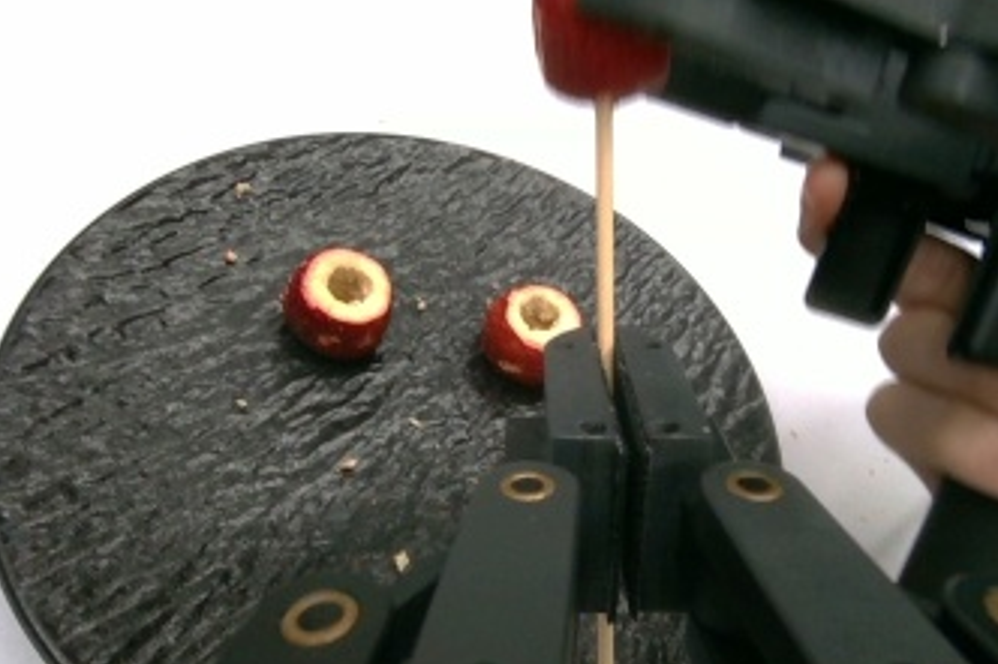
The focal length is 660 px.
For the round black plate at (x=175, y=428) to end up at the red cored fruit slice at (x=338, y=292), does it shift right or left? right
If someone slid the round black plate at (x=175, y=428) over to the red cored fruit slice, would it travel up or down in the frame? up
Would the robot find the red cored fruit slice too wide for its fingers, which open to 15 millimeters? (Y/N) Y
